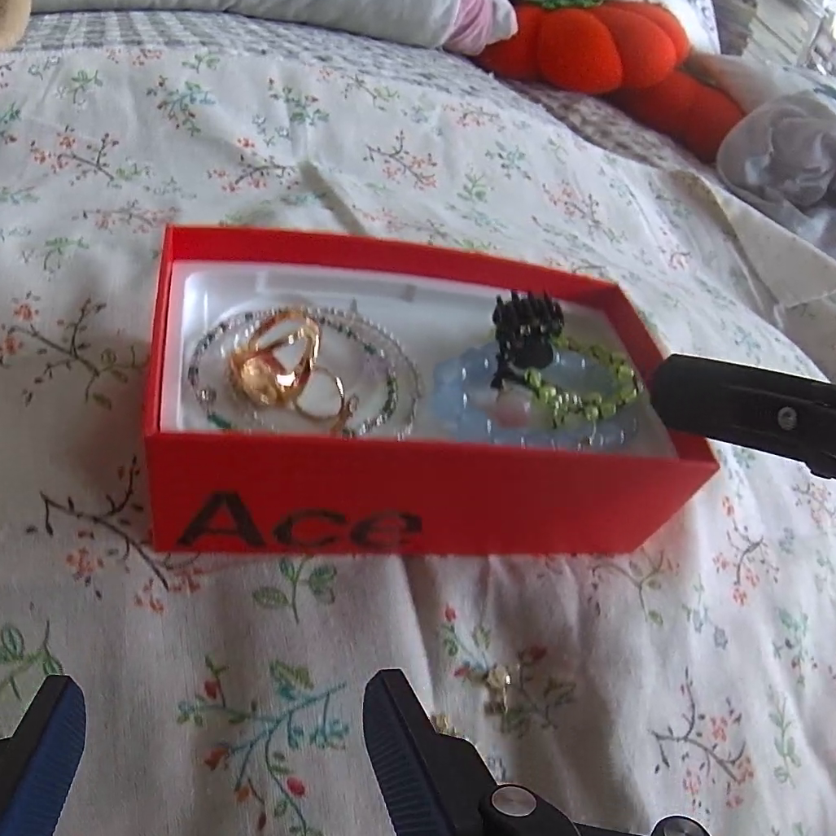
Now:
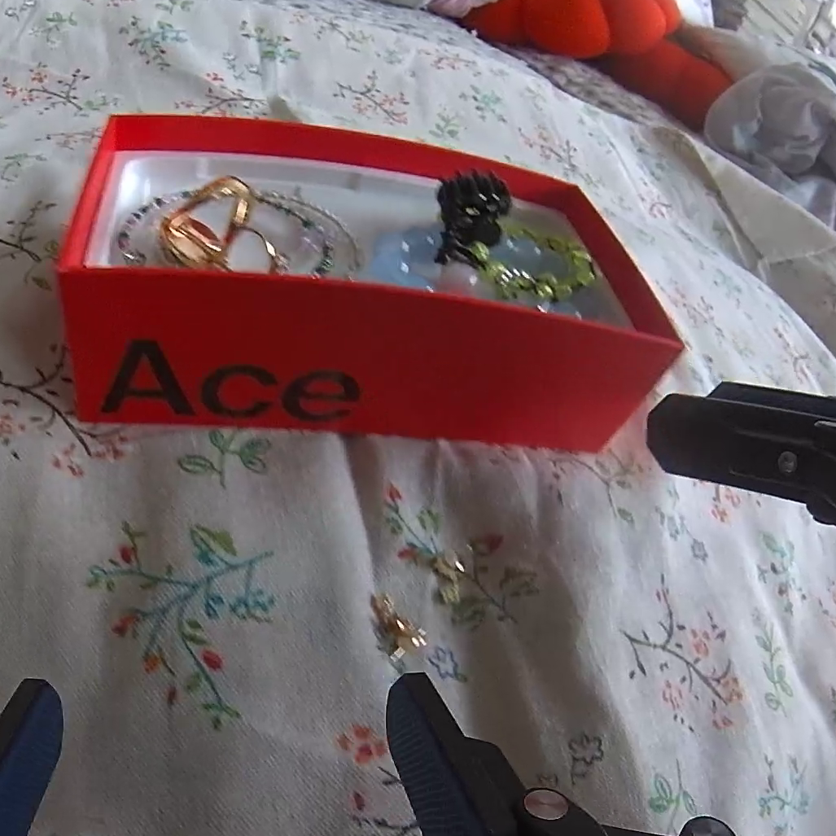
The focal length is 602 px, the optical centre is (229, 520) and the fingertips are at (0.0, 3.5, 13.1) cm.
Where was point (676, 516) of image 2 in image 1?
[700, 609]
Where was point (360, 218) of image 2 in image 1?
[416, 332]
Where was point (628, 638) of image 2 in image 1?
[654, 736]
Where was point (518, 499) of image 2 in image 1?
[560, 612]
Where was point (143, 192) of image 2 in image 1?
[203, 309]
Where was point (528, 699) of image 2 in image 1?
[566, 798]
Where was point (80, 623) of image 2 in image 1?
[172, 756]
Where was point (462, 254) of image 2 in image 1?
[517, 379]
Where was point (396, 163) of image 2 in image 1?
[448, 272]
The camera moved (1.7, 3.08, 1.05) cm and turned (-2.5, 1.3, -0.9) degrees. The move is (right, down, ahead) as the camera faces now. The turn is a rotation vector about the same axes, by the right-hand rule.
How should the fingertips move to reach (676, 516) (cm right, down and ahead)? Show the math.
Match in image 1: (700, 609)
Lens distortion: too large to triangulate
Depth ≈ 17.4 cm
Right of the camera ≈ 16.2 cm
Down from the camera ≈ -0.2 cm
Offset = (right, down, depth) - fingertips = (16.2, -0.2, 17.4) - (0.0, 3.5, 13.1) = (16.2, -3.7, 4.3) cm
Would closing now pinch that exact spot? no
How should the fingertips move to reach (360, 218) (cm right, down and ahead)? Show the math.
Match in image 1: (416, 332)
Lens distortion: too large to triangulate
Depth ≈ 17.7 cm
Right of the camera ≈ 4.3 cm
Down from the camera ≈ -10.0 cm
Offset = (right, down, depth) - fingertips = (4.3, -10.0, 17.7) - (0.0, 3.5, 13.1) = (4.3, -13.5, 4.6) cm
Would closing now pinch that exact spot? no
